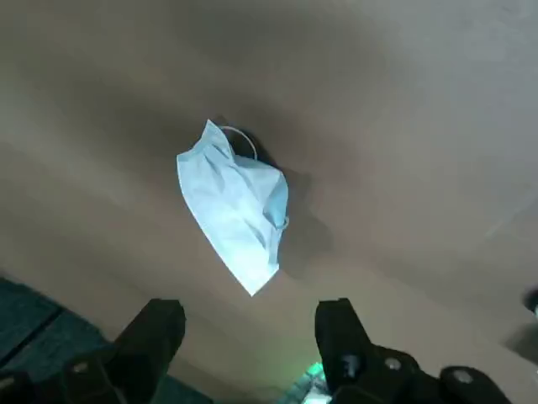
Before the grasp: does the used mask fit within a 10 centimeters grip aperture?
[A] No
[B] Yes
A
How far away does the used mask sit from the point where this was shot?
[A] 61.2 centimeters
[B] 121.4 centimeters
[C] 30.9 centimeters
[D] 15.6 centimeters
C
